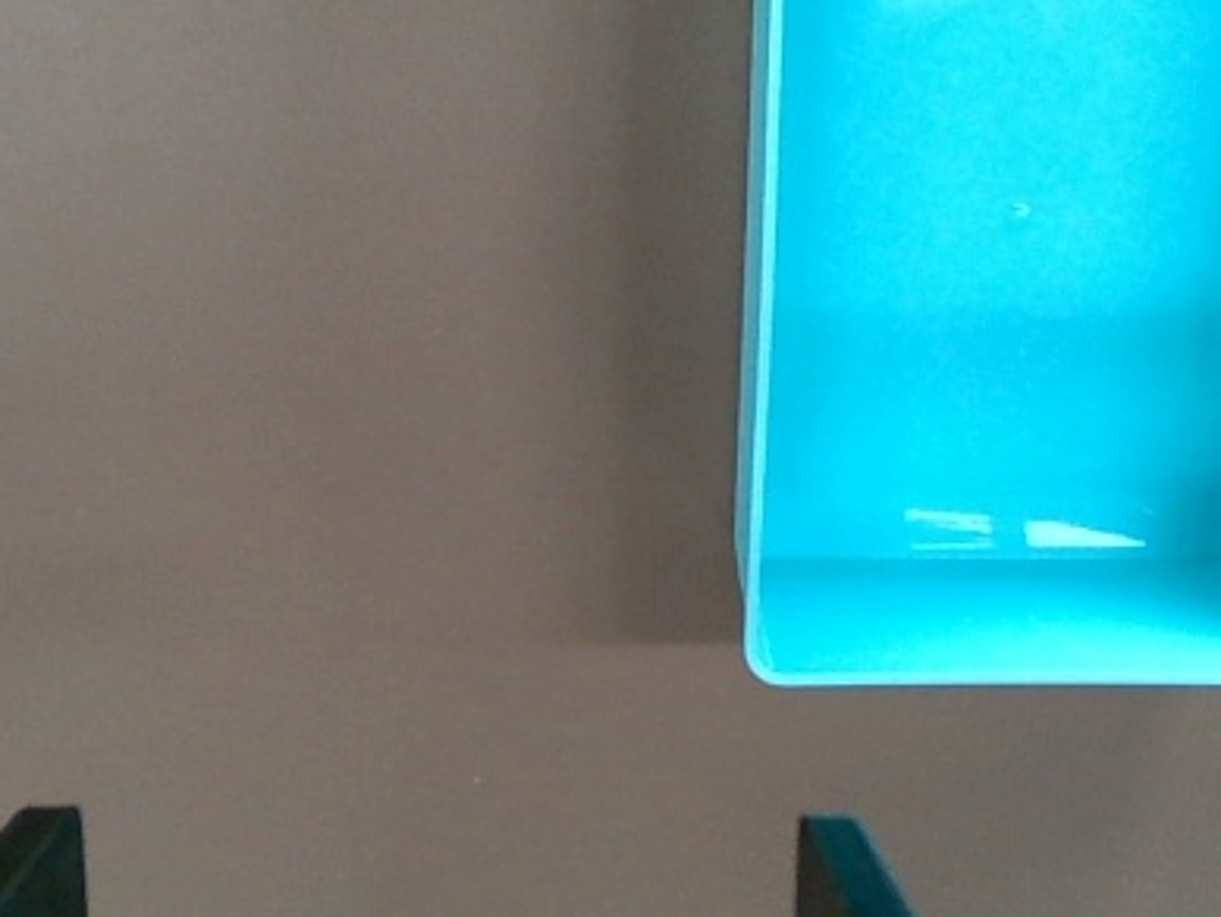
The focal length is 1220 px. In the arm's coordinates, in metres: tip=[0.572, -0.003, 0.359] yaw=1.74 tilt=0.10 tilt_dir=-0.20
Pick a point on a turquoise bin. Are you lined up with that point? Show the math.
Turquoise bin: at (770, 208)
Spot straight below the gripper: (530, 360)
Gap right in the picture ≈ 0.083 m
Gap up in the picture ≈ 0.069 m
Picture right, in the arm's axes = (cos(yaw), sin(yaw)) = (cos(1.74), sin(1.74)) = (-0.168, 0.986)
Picture up, in the arm's axes = (-sin(yaw), cos(yaw)) = (-0.986, -0.168)
Move = gap right · picture right + gap up · picture up = 0.083 · (-0.168, 0.986) + 0.069 · (-0.986, -0.168) = (-0.082, 0.070) m
Goal = tip + move = (0.572, -0.003) + (-0.082, 0.070) = (0.490, 0.067) m
Distance to move = √((-0.082)² + 0.070²) = 0.108 m
Lined up (within 0.02 m)? 0.108 ≥ 0.02, so no
